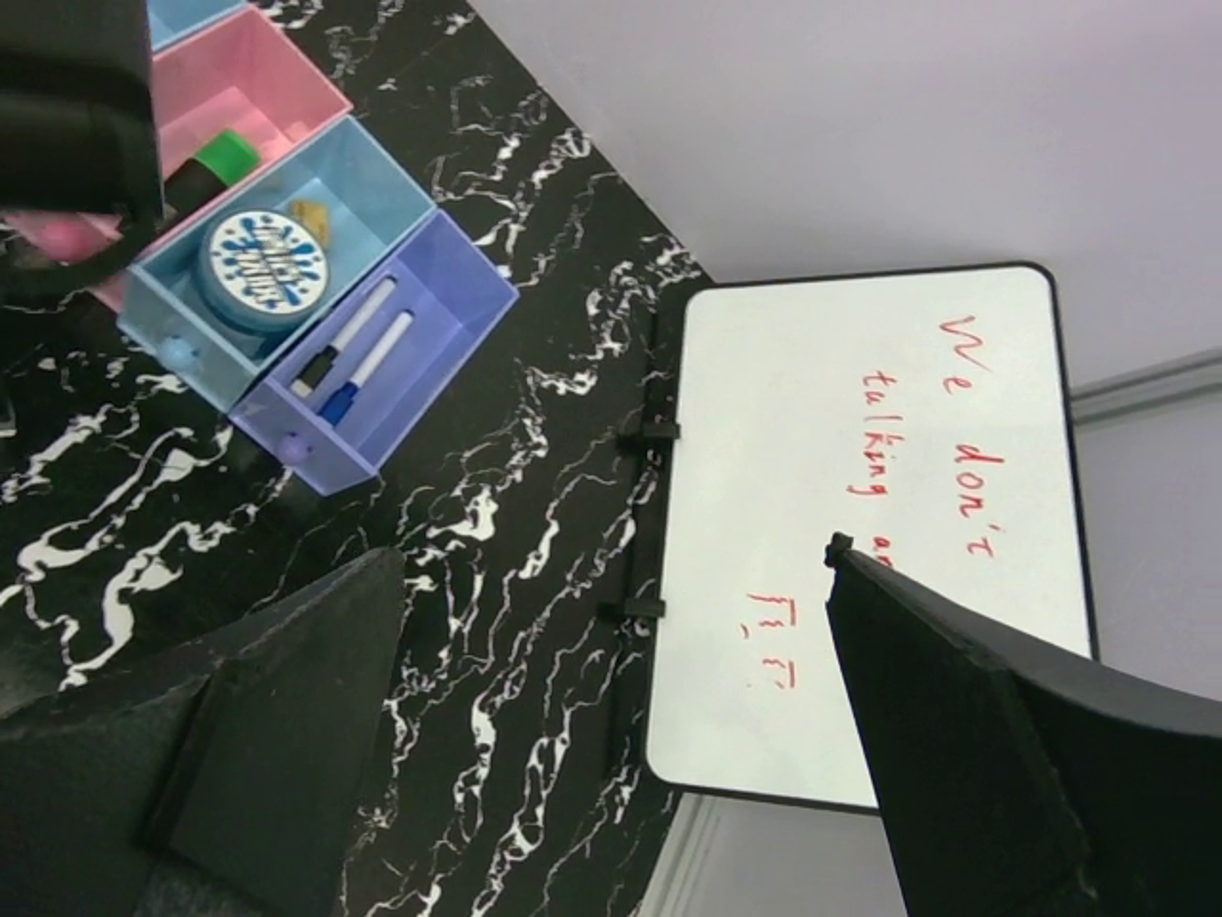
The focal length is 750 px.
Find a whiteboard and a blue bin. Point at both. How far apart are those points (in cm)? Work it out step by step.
Whiteboard: pixel (875, 409), depth ≈ 58.1 cm
Blue bin: pixel (455, 295), depth ≈ 52.4 cm
Difference across the image ≈ 32.3 cm
Depth difference = 58.1 - 52.4 = 5.7 cm
Total distance = sqrt(difference across the image^2 + depth difference^2) = sqrt(32.3^2 + 5.7^2) = 32.8 cm
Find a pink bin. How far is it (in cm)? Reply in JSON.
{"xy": [239, 77], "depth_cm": 46.8}
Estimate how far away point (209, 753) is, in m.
0.08
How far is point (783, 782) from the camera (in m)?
0.50
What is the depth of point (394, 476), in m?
0.49
